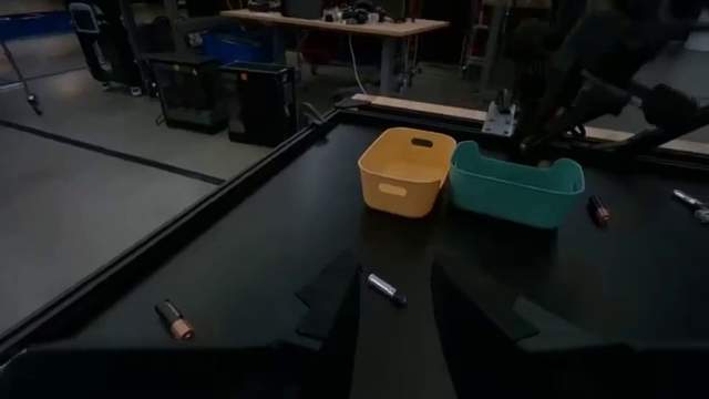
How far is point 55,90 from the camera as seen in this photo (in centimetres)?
352.0

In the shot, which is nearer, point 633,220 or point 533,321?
point 533,321

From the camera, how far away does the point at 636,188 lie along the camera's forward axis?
0.521 meters

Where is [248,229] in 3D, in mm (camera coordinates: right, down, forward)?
(-130, 33, 431)

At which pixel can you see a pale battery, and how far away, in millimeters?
[387, 289], 343 millimeters

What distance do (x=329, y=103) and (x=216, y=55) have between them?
3.759ft

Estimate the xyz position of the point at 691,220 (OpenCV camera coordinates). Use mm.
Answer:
(431, 22, 457)

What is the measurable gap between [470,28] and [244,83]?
2410 mm

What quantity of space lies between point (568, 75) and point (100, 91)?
14.212ft

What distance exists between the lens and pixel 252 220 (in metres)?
0.448

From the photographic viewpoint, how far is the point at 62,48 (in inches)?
150.79

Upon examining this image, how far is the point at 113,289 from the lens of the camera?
0.341 meters

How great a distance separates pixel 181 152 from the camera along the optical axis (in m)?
2.449

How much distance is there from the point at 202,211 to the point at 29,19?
4.729 meters

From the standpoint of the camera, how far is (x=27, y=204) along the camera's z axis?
189.2cm

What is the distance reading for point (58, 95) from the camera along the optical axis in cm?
337.7

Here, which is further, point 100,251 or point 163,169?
point 163,169
